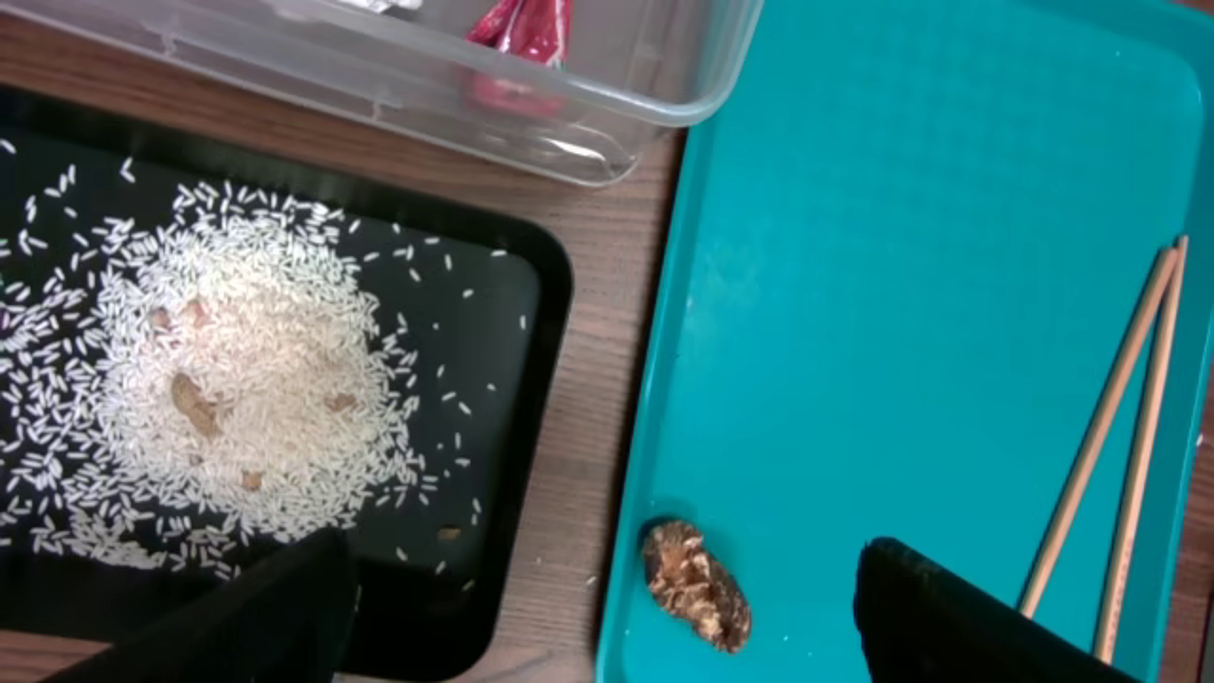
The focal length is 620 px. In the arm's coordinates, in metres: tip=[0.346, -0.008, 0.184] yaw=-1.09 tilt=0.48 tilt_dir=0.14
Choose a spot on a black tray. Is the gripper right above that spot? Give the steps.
Black tray: pixel (78, 598)
Going straight down, the gripper lands at: (535, 419)
Error right in the picture ≈ -0.182 m
Error up in the picture ≈ -0.071 m
Picture right, in the arm's axes = (cos(yaw), sin(yaw)) = (cos(-1.09), sin(-1.09)) = (0.462, -0.887)
Picture up, in the arm's axes = (-sin(yaw), cos(yaw)) = (0.887, 0.462)
Move = error right × picture right + error up × picture up = -0.182 × (0.462, -0.887) + (-0.071) × (0.887, 0.462) = (-0.147, 0.129) m
Target = tip + move = (0.346, -0.008) + (-0.147, 0.129) = (0.199, 0.121) m
Distance to move = √((-0.147)² + 0.129²) = 0.196 m
Lined up (within 0.02 m)? 0.196 ≥ 0.02, so no
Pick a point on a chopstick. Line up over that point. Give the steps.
Chopstick: pixel (1161, 353)
Going straight down, the gripper lands at: (535, 419)
Error right in the picture ≈ 0.339 m
Error up in the picture ≈ 0.031 m
Picture right, in the arm's axes = (cos(yaw), sin(yaw)) = (cos(-1.09), sin(-1.09)) = (0.462, -0.887)
Picture up, in the arm's axes = (-sin(yaw), cos(yaw)) = (0.887, 0.462)
Move = error right × picture right + error up × picture up = 0.339 × (0.462, -0.887) + 0.031 × (0.887, 0.462) = (0.184, -0.286) m
Target = tip + move = (0.346, -0.008) + (0.184, -0.286) = (0.530, -0.294) m
Distance to move = √(0.184² + (-0.286)²) = 0.340 m
Lined up to begin with (within 0.02 m)? 0.340 ≥ 0.02, so no
